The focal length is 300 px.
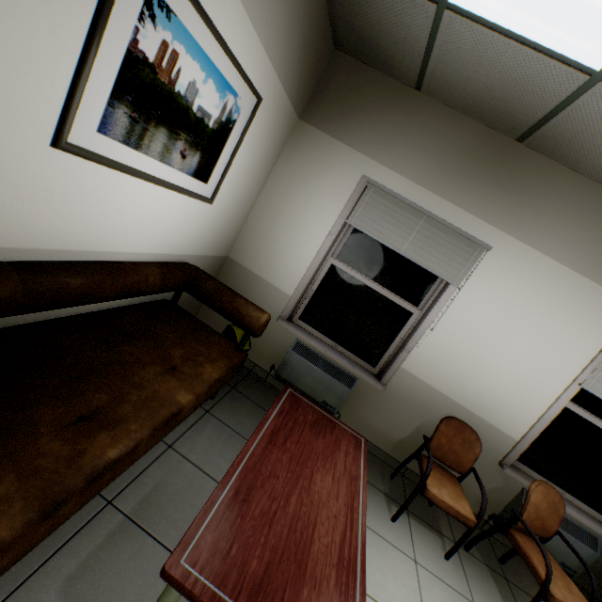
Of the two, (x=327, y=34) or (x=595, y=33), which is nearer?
(x=595, y=33)

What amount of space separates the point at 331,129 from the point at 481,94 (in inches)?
50.5

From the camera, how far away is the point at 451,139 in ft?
9.14

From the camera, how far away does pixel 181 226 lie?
2.34m

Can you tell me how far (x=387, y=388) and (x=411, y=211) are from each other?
6.02 ft

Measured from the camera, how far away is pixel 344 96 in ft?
9.64

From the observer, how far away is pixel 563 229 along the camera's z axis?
2684 millimetres

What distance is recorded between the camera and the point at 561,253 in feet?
8.90

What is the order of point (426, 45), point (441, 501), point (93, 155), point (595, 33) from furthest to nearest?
point (441, 501) → point (426, 45) → point (595, 33) → point (93, 155)

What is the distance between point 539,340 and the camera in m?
2.84

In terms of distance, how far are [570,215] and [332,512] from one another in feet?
10.1

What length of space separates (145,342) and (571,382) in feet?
12.1

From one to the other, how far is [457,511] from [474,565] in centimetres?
71

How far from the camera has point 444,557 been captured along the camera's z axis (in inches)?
98.9

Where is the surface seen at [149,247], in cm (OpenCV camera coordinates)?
(-109, -38, 215)

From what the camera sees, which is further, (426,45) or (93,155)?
(426,45)

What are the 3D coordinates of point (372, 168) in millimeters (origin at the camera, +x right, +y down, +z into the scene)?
(709, -1302, 2965)

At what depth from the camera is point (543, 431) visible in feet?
10.00

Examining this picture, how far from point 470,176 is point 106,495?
3613mm

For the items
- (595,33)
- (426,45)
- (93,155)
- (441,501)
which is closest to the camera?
(93,155)

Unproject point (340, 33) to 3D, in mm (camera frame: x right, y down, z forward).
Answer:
(340, -2334, 2625)

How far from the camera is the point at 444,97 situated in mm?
2643

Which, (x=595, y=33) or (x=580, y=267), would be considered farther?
(x=580, y=267)
